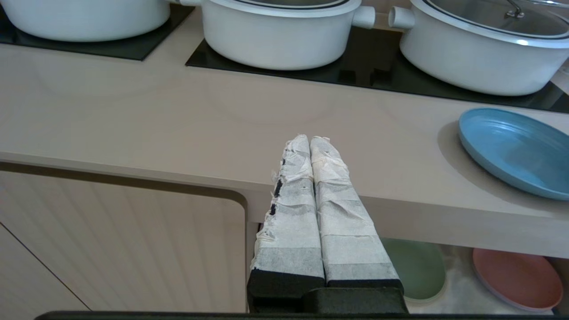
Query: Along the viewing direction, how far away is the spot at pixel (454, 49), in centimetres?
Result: It's 54 cm away.
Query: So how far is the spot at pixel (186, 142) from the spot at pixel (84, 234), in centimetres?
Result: That's roughly 25 cm.
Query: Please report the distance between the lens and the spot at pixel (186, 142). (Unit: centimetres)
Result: Depth: 38 cm.
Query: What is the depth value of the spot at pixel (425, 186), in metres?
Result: Roughly 0.37 m.
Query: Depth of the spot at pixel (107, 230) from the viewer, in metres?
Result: It's about 0.44 m away.
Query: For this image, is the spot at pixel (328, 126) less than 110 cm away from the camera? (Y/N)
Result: Y.
